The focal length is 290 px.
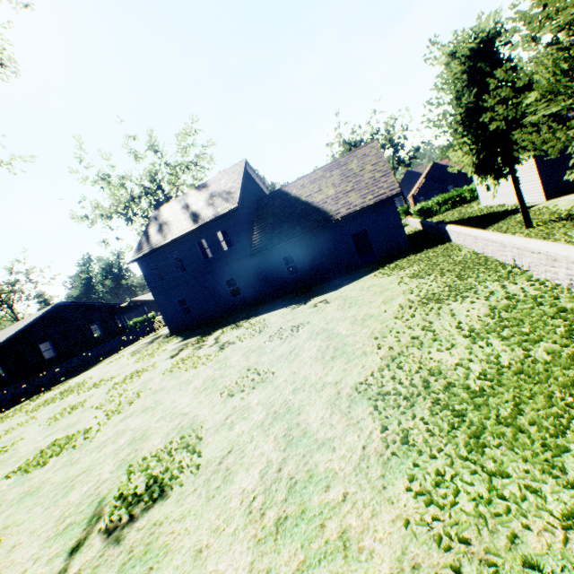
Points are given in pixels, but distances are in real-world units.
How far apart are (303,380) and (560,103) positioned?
23.8 ft

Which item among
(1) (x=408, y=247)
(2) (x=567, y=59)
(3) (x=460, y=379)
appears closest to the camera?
(3) (x=460, y=379)

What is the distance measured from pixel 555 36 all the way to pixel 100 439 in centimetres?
1388

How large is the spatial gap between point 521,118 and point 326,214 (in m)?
10.6

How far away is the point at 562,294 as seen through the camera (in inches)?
217

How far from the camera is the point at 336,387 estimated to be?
554cm

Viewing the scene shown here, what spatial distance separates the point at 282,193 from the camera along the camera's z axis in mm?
23469

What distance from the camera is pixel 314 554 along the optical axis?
2.75 meters

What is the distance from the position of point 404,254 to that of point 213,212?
45.0 feet

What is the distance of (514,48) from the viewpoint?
5.54 m

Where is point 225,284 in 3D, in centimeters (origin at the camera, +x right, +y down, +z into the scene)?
(-473, -17, 2208)

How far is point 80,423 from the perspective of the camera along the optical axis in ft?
32.7

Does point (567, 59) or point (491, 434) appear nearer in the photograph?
point (491, 434)

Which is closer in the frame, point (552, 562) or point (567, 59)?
point (552, 562)

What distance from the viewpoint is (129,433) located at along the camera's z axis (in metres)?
7.39

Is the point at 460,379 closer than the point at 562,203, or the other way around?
the point at 460,379

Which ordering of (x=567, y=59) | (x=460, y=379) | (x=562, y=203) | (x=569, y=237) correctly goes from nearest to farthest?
(x=460, y=379)
(x=567, y=59)
(x=569, y=237)
(x=562, y=203)

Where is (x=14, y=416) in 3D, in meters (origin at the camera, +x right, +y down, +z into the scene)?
(-15.58, 7.42, 16.42)

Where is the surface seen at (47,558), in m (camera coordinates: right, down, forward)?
(-3.46, 3.93, 4.16)

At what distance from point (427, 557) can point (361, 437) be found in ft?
5.34

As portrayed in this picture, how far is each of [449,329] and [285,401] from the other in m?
3.69

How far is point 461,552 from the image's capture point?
90.9 inches

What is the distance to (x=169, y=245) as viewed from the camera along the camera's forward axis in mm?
22750
